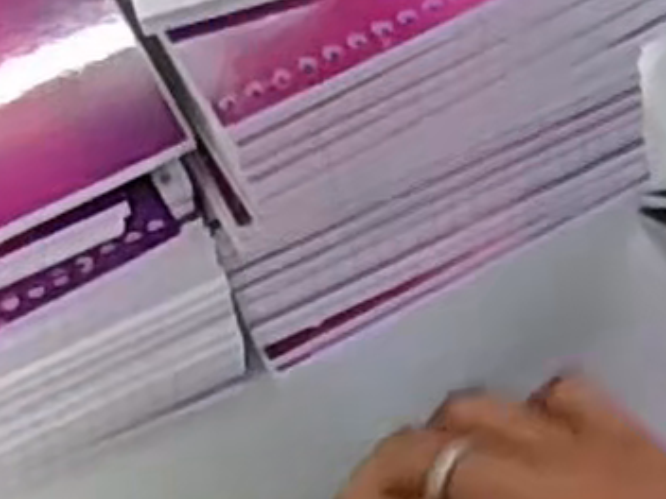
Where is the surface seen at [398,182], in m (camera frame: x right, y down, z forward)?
(0.017, -0.017, 0.383)

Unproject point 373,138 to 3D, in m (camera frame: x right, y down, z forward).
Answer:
(0.010, -0.026, 0.352)

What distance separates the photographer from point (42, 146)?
34.5cm

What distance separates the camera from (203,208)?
0.376 metres

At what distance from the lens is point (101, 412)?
1.356ft

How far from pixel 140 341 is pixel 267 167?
8.1 cm

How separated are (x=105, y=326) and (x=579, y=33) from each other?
5.62 inches

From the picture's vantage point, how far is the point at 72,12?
0.358 meters

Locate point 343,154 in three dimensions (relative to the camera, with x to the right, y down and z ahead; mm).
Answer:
(3, -23, 351)

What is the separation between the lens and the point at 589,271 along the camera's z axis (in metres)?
0.446

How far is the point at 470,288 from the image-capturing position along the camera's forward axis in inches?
17.71

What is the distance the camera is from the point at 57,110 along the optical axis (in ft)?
1.134

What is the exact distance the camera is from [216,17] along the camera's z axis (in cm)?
33.1

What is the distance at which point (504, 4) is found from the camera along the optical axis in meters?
0.337
